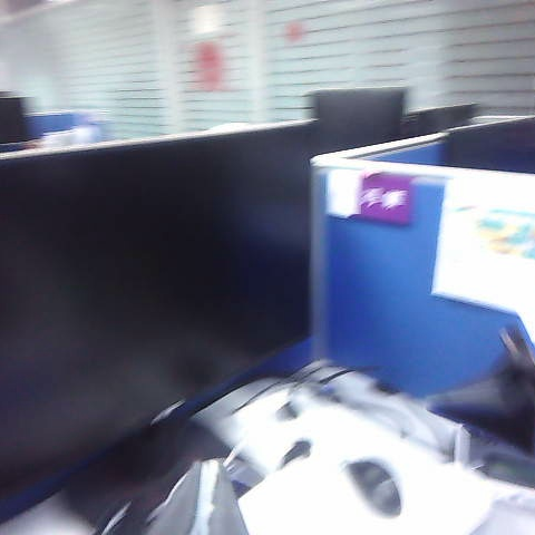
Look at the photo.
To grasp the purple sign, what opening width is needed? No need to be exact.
Looks like 92 millimetres.
